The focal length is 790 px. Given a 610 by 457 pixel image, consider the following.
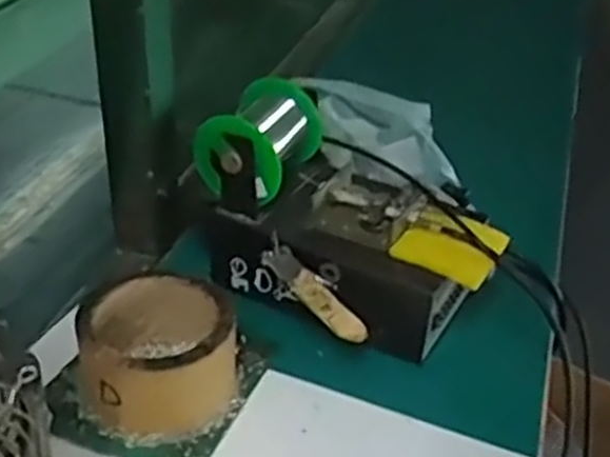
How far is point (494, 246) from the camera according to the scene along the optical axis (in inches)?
21.63

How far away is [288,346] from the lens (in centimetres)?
56.6

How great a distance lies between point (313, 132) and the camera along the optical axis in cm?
60.3

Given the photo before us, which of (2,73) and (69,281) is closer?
(69,281)

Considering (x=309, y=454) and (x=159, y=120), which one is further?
(x=159, y=120)

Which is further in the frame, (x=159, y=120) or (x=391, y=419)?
(x=159, y=120)

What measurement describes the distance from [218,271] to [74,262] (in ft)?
0.419

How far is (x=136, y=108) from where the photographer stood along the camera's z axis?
22.11 inches

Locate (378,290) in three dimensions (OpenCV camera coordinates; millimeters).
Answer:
(50, 43, 535)

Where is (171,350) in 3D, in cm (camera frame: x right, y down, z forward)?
(-9.4, 8.6, 55.0)

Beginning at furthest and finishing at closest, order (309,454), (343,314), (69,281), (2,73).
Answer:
(2,73)
(69,281)
(343,314)
(309,454)

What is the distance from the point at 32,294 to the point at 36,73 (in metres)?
0.370

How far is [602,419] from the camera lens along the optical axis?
3.602ft

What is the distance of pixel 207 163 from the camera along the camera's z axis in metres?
0.571

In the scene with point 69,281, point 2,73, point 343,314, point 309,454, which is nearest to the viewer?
point 309,454

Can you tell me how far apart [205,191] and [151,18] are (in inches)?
4.98

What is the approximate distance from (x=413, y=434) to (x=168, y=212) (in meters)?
0.262

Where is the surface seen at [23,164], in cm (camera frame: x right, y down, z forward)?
(-32.8, -7.2, 93.2)

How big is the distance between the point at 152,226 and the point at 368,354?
19.9 centimetres

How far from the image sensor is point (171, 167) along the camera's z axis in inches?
23.96

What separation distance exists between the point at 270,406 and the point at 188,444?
6.1 cm

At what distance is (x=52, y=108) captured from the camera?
0.920 metres

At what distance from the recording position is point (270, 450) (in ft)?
1.571
